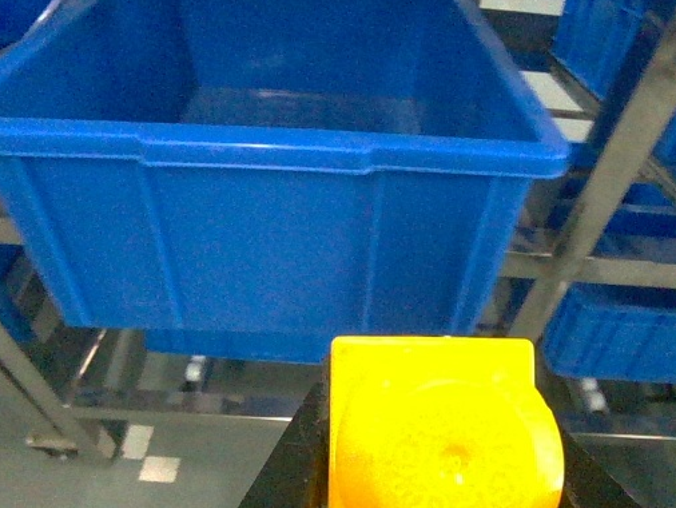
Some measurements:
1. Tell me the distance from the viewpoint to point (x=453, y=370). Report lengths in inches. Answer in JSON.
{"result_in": 2.8}
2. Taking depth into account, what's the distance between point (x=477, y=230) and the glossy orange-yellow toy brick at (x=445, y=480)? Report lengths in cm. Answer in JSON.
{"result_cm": 28.7}
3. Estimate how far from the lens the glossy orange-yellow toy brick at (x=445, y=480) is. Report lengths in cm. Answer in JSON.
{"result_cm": 6.2}
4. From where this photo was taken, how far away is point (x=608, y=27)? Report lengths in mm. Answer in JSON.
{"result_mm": 860}
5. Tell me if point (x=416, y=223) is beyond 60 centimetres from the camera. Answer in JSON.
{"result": false}
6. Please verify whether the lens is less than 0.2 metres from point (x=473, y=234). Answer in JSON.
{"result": false}
